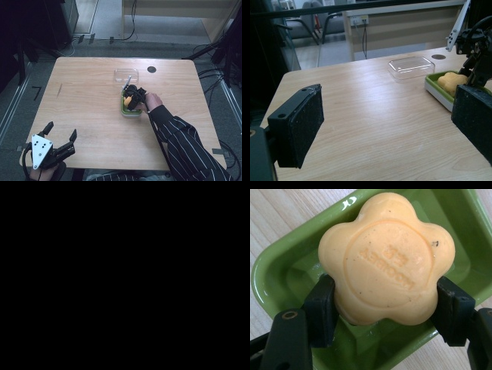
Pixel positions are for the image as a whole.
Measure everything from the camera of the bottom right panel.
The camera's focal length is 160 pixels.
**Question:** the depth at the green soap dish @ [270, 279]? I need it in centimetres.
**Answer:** 8.3 centimetres

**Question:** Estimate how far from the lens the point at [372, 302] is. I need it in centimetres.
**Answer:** 6.8 centimetres

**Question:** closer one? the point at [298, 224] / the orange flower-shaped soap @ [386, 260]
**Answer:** The orange flower-shaped soap @ [386, 260]

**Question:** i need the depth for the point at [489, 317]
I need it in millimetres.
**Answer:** 63 millimetres

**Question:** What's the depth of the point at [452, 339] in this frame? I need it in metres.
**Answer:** 0.074 metres

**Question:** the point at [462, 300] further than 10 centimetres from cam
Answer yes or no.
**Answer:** No

